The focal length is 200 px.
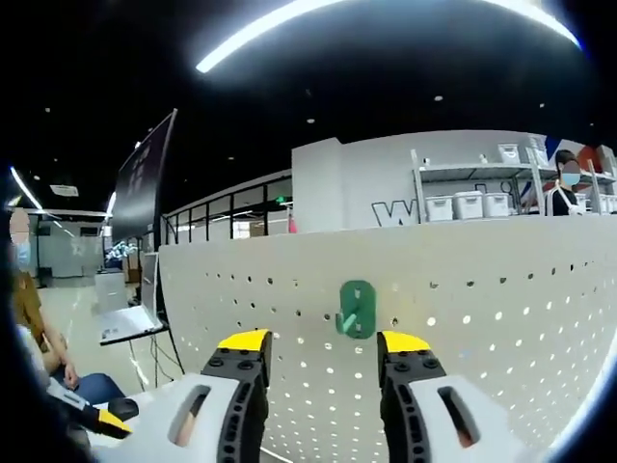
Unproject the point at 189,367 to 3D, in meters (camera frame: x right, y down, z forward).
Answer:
(-0.250, 0.247, 0.270)

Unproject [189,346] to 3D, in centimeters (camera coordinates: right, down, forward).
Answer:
(-22.2, 18.6, 25.7)

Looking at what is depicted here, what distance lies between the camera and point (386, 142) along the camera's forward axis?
8.235 feet

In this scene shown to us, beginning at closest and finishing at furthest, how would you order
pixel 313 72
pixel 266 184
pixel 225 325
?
pixel 225 325 → pixel 313 72 → pixel 266 184

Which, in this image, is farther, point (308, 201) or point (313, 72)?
point (308, 201)

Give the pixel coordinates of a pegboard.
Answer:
[501,299]

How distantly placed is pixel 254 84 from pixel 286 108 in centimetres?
55.7

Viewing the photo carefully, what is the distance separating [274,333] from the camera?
6.68 inches

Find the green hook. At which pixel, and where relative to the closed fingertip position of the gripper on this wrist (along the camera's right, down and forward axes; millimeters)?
(356,309), offset (14, -4, 9)

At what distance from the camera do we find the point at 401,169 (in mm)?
2423

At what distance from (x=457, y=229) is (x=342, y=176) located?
2757mm

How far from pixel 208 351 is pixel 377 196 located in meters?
2.591

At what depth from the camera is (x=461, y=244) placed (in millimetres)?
107

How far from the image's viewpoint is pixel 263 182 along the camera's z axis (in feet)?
12.514

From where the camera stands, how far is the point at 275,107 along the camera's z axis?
2.049m

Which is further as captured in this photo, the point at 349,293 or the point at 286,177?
the point at 286,177

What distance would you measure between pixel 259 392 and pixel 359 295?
9.3 cm

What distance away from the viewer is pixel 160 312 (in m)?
0.532

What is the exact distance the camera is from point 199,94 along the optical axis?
1543 mm
